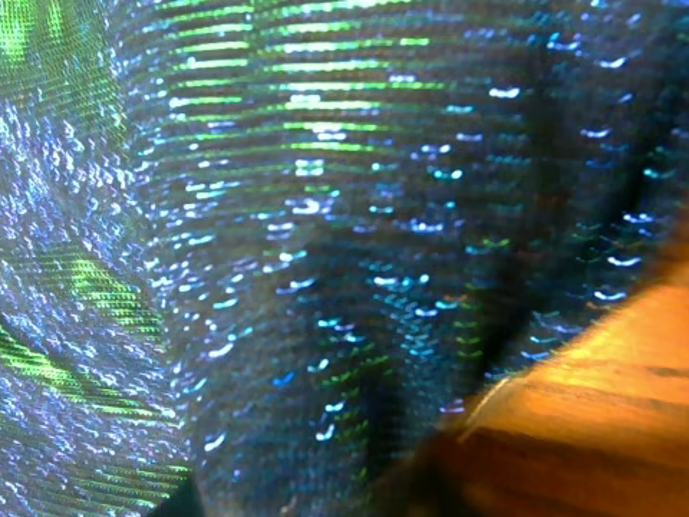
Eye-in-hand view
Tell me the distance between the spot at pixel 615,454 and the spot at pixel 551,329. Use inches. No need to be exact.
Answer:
Approximately 1 inch.
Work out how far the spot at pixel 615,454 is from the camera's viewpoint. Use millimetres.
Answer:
Approximately 85 millimetres.
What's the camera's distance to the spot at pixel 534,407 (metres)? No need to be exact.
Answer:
Maybe 0.09 metres.
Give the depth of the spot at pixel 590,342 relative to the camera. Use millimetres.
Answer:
The spot at pixel 590,342 sits about 89 millimetres away.
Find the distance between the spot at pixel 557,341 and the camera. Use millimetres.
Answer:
Maybe 91 millimetres.
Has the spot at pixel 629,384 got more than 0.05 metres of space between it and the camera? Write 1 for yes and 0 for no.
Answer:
1
